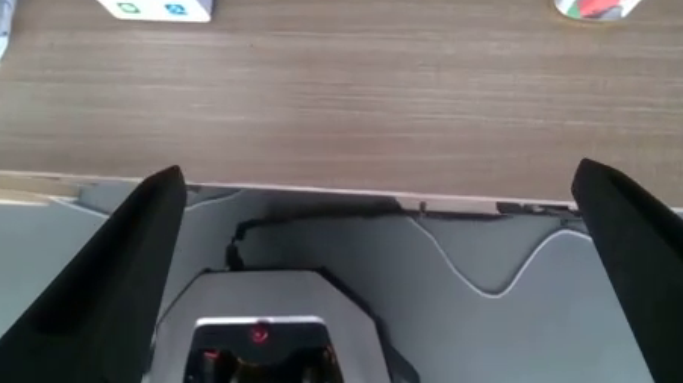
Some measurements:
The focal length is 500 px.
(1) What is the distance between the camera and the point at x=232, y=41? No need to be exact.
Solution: Roughly 18 inches
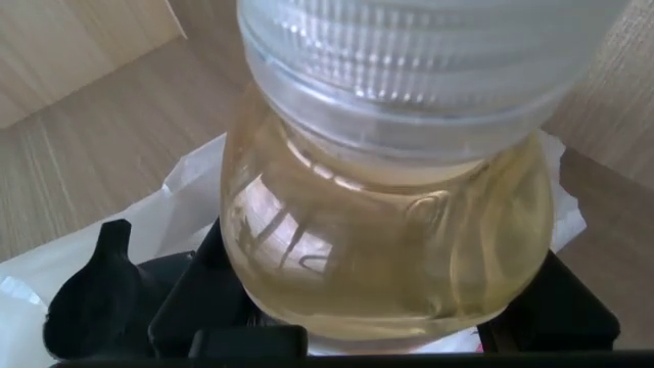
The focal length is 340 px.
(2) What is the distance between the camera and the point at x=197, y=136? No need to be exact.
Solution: Roughly 14 inches
